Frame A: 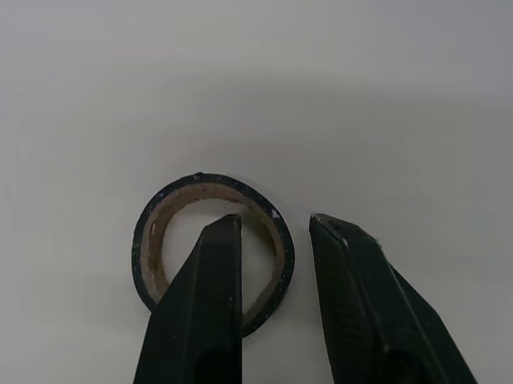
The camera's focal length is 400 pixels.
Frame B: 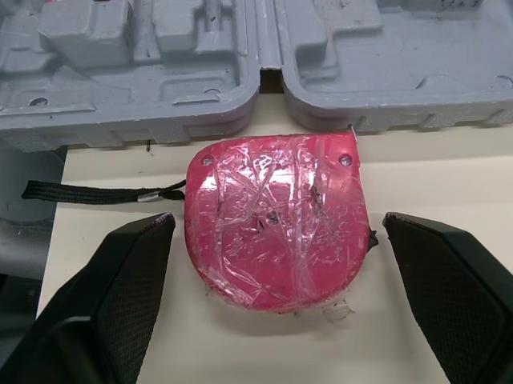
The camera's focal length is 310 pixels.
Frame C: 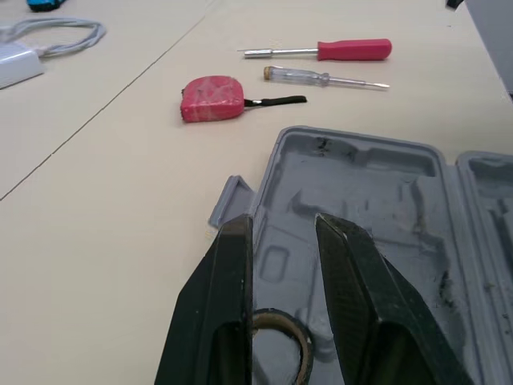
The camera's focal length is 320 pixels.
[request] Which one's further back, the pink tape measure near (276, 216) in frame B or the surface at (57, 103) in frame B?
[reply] surface at (57, 103) in frame B
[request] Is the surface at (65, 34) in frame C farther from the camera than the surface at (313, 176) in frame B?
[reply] yes
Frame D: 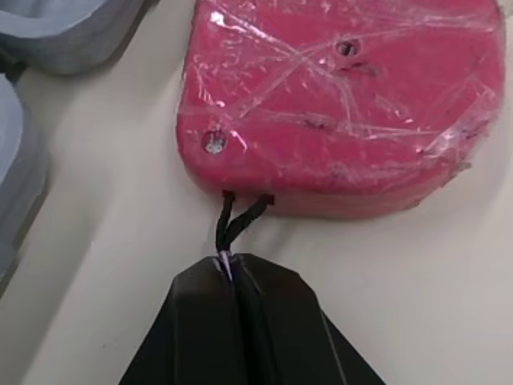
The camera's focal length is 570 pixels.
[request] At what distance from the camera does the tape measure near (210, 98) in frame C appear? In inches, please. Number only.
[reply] 11.3
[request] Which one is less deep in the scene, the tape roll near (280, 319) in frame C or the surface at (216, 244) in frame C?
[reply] surface at (216, 244) in frame C
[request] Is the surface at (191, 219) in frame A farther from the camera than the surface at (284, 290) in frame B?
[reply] yes
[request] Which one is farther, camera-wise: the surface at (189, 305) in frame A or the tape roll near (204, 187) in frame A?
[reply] tape roll near (204, 187) in frame A
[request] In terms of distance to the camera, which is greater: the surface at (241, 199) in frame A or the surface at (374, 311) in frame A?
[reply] surface at (241, 199) in frame A
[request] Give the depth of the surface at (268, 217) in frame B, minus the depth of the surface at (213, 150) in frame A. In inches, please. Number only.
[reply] -0.9
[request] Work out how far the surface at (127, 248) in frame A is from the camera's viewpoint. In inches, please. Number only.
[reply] 4.3
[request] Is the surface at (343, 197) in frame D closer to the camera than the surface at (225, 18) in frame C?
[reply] yes
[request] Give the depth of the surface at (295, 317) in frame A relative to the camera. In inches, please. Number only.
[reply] 3.9
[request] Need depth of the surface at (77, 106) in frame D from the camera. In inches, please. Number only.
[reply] 4.5
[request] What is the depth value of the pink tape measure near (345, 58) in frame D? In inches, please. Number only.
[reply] 4.0
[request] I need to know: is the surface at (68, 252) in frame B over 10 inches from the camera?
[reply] no
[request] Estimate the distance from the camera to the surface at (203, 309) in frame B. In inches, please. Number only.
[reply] 3.8
